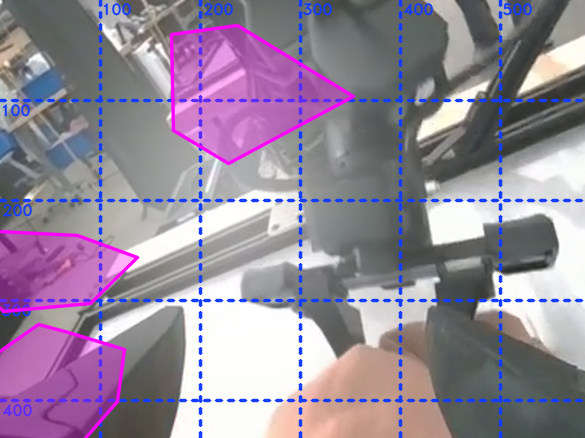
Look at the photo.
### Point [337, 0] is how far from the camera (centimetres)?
25 cm

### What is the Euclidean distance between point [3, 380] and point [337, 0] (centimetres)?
321 cm

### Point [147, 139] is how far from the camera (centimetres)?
341 cm

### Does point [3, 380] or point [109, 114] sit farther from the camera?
Point [109, 114]

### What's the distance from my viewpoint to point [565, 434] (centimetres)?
7 cm

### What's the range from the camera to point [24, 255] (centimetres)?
414 cm

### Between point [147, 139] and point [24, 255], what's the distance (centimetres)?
173 cm

